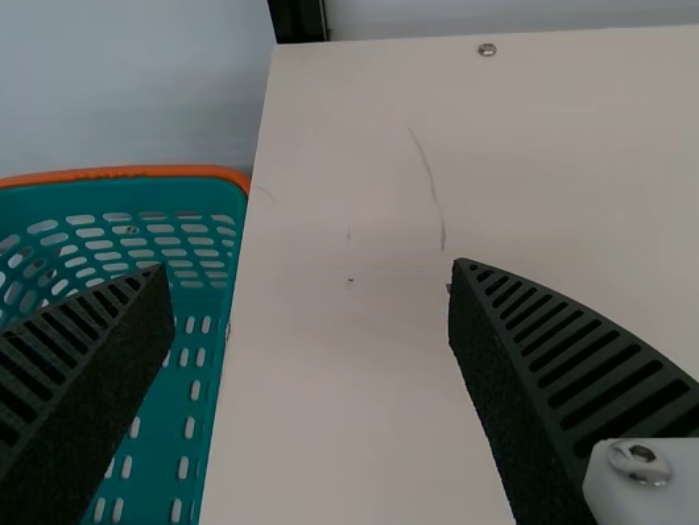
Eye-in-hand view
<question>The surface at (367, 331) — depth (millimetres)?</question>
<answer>291 millimetres</answer>
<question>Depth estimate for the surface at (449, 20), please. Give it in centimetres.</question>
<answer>44.3 centimetres</answer>
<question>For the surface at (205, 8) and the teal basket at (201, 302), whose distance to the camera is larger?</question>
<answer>The teal basket at (201, 302)</answer>
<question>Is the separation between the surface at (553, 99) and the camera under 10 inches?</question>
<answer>No</answer>
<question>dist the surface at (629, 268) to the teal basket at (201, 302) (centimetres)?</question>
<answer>41.6 centimetres</answer>
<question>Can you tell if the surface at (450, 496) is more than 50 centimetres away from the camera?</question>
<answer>No</answer>
